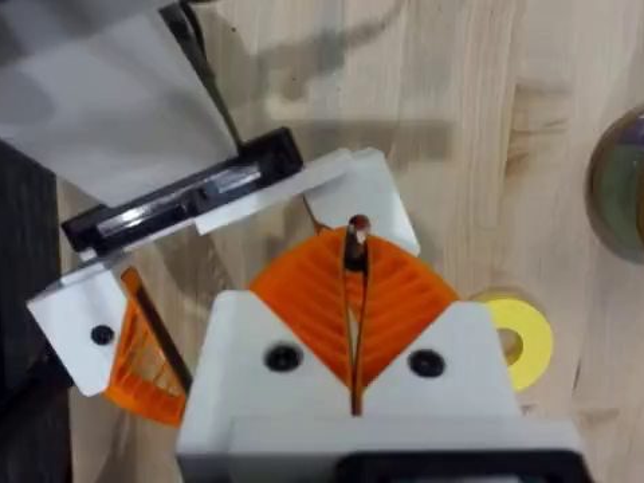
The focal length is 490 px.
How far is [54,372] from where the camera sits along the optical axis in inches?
14.14

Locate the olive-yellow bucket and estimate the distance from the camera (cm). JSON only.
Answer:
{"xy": [617, 188], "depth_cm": 34.8}

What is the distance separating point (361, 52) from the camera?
0.372 metres

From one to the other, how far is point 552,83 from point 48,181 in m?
1.140

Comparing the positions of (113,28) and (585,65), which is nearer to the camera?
(113,28)

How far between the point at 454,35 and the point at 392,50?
0.162ft

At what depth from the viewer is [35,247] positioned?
1.206 m

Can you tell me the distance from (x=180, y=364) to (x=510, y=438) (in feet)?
0.611

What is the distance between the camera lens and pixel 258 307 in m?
0.156

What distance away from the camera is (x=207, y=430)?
111mm

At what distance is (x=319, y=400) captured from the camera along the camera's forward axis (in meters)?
0.122

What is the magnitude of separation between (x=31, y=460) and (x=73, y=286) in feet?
4.764

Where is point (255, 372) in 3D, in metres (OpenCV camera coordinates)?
(-0.017, 0.034, 0.130)

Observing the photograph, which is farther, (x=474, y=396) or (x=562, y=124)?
(x=562, y=124)

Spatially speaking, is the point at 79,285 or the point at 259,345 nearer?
the point at 259,345

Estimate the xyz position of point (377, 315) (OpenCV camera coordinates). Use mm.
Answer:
(18, 24, 161)

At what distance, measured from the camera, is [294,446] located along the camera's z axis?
101mm

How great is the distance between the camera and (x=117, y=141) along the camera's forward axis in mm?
159
